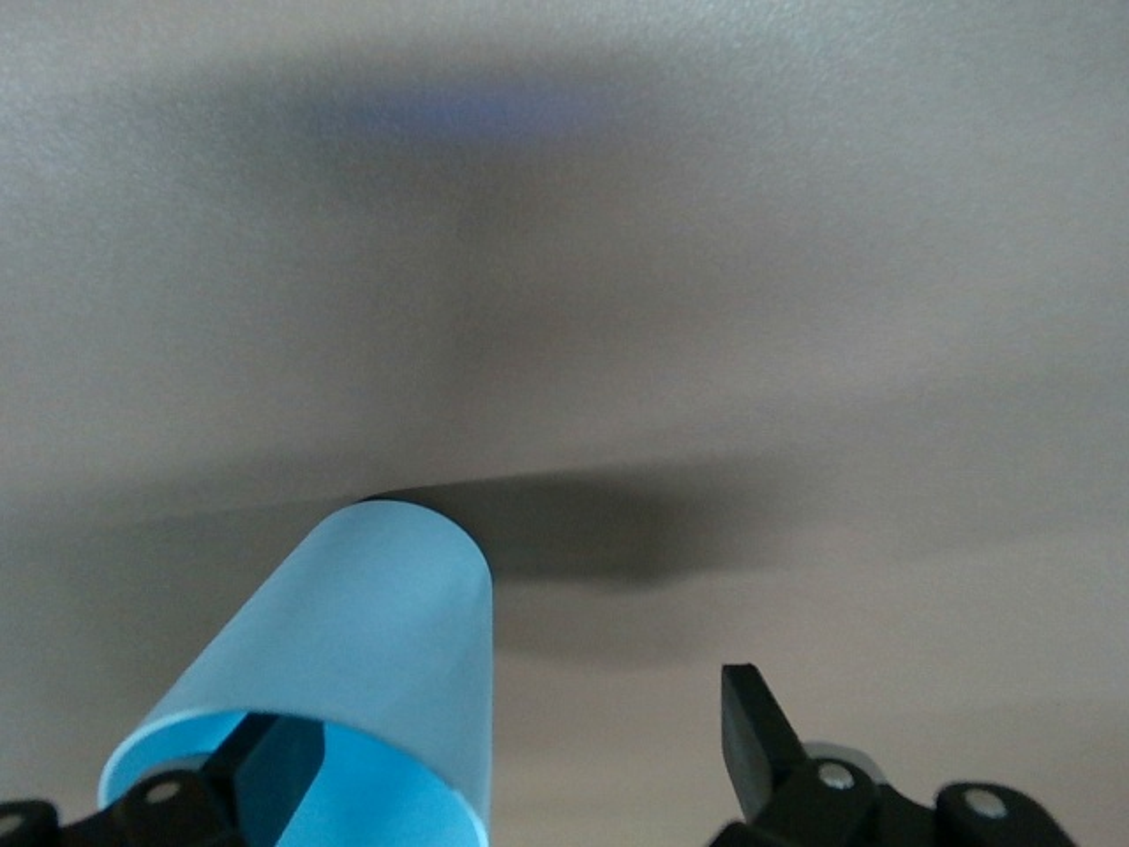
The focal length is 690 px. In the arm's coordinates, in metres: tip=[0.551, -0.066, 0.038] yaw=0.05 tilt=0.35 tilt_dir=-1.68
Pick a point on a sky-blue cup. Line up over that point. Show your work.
Sky-blue cup: pixel (336, 678)
Spot straight below the gripper: (540, 554)
Gap right in the image ≈ -0.033 m
Gap up in the image ≈ 0.026 m (measured parallel to the ground, though from here the point appears below the landing spot)
Image right, in the arm's axes = (cos(yaw), sin(yaw)) = (cos(0.05), sin(0.05)) = (0.999, 0.050)
Image up, in the arm's axes = (-sin(yaw), cos(yaw)) = (-0.050, 0.999)
Move = gap right × image right + gap up × image up = -0.033 × (0.999, 0.050) + 0.026 × (-0.050, 0.999) = (-0.034, 0.024) m
Goal = tip + move = (0.551, -0.066) + (-0.034, 0.024) = (0.517, -0.042) m
Distance to move = √((-0.034)² + 0.024²) = 0.042 m
Lined up already (within 0.02 m)? 0.042 ≥ 0.02, so no
